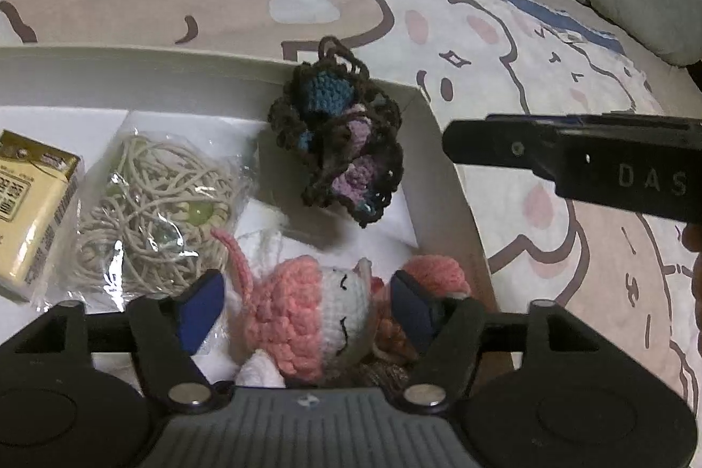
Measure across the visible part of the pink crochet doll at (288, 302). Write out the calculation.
Actual size ≈ 5.4 cm
Opposite edges: (242, 308), (370, 294)
Size in the image = √((370 − 242)² + (308 − 294)²) = 129 px
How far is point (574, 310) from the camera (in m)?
0.251
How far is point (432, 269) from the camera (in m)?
0.173
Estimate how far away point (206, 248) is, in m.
0.174
